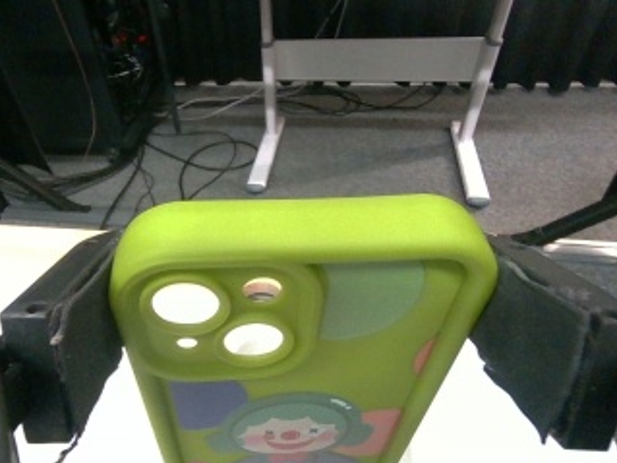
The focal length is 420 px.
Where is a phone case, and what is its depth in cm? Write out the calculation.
Position in the image: (296, 305)
Edges: (120, 330), (469, 330)
Apparent size = 469 - 120 = 349 px
Real size ≈ 7.0 cm
Distance = focal length · real size / apparent size = 420 · 7.0 / 349 = 8.4 cm
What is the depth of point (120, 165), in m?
1.693
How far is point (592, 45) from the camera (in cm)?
177.0
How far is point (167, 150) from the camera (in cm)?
177.7
